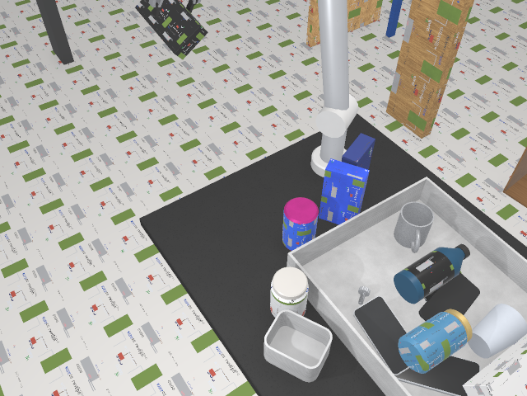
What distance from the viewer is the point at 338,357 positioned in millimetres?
987

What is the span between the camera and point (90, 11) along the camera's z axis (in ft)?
10.071

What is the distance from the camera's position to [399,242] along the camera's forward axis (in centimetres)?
116.0

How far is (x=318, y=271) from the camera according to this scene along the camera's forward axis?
1.113 meters

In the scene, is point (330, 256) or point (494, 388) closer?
point (494, 388)

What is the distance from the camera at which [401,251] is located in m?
1.151

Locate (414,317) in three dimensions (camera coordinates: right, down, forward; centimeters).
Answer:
(30.7, 24.2, 104.2)

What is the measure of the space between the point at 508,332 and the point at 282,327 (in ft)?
1.389

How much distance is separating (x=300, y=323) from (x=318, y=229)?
26.8 centimetres

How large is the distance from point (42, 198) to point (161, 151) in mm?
527

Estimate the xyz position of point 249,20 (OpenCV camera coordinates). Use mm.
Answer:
(-85, -1043, 3012)

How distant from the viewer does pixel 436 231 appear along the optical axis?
3.900 ft

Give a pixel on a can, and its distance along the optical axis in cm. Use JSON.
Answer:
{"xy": [299, 222], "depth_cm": 106.9}

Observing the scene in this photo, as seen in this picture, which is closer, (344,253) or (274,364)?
(274,364)

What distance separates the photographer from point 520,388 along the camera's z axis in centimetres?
81.0

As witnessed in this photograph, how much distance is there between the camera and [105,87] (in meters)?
2.575

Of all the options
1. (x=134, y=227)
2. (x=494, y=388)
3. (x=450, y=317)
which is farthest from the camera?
(x=134, y=227)

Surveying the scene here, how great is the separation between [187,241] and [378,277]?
432 mm

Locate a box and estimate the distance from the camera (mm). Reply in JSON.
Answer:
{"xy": [174, 25], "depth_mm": 1222}
